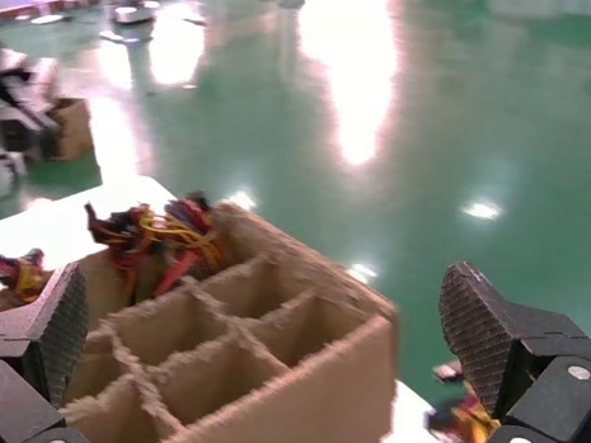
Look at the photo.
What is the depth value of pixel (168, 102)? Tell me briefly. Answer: 412 cm or so.
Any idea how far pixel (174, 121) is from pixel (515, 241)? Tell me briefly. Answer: approx 234 cm
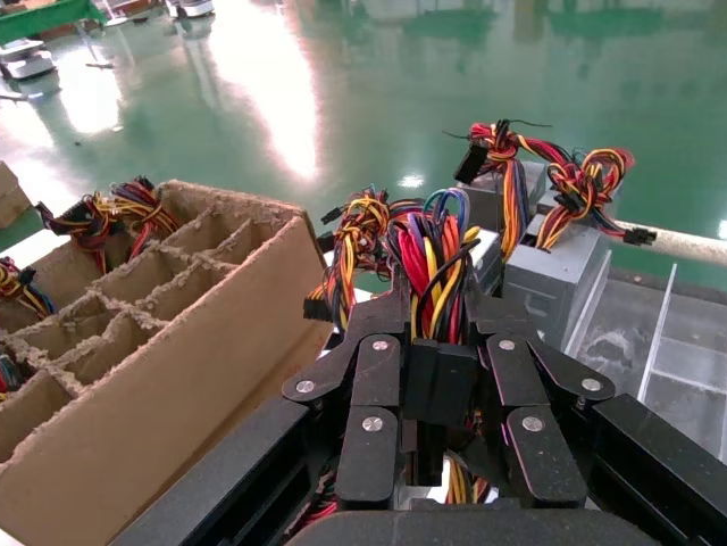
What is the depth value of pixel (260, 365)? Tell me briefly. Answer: 55 cm or so.
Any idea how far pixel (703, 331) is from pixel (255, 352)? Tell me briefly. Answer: approx 48 cm
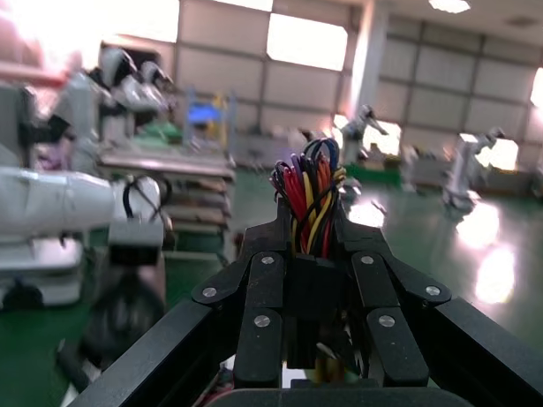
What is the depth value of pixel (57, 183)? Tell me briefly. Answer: 65 cm or so.
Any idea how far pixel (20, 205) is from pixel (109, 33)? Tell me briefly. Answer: approx 547 cm
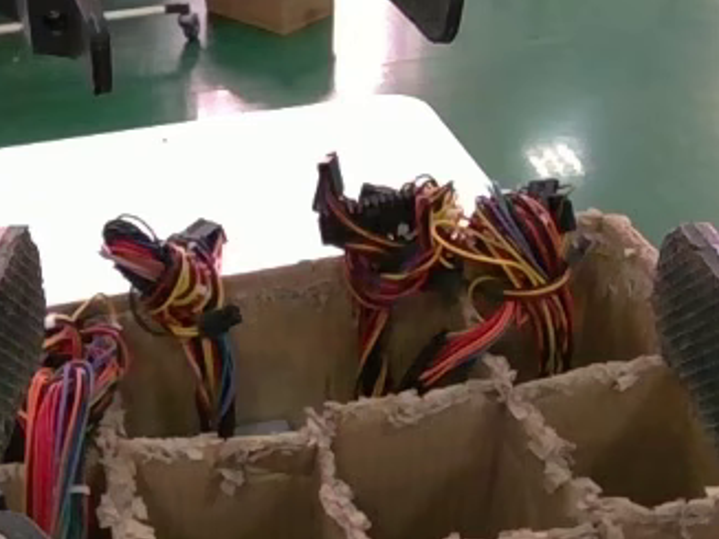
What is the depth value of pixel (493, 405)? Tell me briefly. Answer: 46 cm or so.
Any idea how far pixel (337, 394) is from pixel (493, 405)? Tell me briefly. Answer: approx 11 cm
